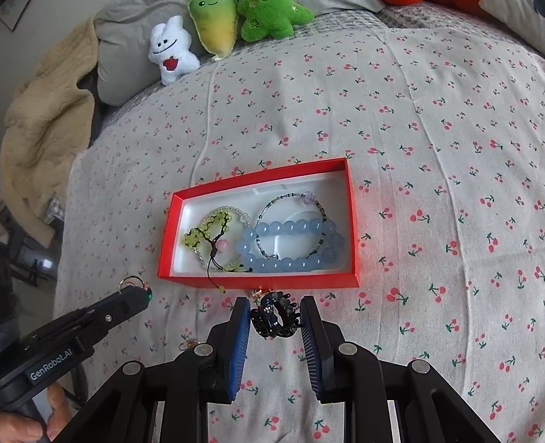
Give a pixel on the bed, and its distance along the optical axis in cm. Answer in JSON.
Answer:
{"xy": [452, 162], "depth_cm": 19.5}

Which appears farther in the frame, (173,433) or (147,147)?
(147,147)

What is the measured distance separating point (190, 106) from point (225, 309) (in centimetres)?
33.3

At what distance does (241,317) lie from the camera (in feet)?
0.32

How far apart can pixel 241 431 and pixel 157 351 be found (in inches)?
5.19

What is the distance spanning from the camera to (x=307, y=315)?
98 millimetres

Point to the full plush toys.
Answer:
(231,21)

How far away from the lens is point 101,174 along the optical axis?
464 millimetres

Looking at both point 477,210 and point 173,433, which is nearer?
point 173,433

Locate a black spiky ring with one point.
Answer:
(275,316)

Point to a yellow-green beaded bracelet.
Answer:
(212,229)

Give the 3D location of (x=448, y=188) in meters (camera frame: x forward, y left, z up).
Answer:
(0.184, -0.166, 0.035)

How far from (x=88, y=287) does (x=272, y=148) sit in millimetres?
380

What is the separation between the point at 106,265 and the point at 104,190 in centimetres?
22.4

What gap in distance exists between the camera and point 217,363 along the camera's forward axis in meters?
0.07

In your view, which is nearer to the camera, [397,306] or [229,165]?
[397,306]

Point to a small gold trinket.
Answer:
(190, 345)

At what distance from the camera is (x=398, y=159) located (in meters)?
0.22

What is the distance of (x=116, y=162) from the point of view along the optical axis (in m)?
0.44

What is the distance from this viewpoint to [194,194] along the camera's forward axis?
0.24m

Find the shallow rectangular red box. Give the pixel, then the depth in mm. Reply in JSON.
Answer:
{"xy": [263, 280], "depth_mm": 180}

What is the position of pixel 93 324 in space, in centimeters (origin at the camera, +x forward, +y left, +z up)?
(11.1, 11.3, -6.1)

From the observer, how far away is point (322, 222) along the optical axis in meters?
0.18
